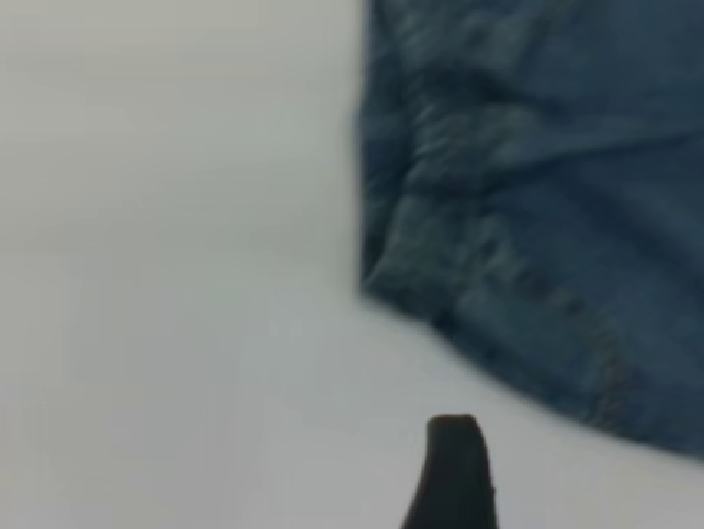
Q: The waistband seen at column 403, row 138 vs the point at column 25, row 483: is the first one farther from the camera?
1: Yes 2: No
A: 1
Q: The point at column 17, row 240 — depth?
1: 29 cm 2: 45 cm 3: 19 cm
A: 2
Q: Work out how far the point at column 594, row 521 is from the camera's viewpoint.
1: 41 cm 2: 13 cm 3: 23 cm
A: 1
